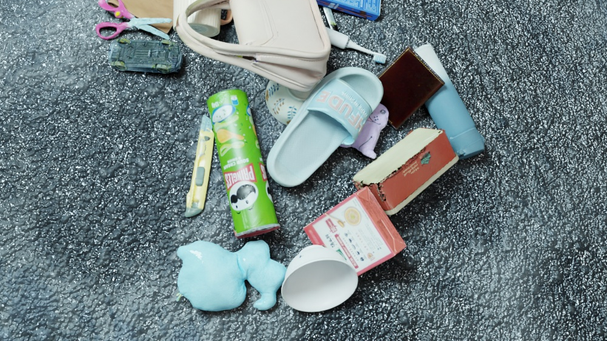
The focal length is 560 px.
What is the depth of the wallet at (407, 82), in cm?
100.0
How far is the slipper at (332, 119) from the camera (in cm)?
91.2
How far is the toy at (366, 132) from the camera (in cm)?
98.3
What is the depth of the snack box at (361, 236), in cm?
89.3
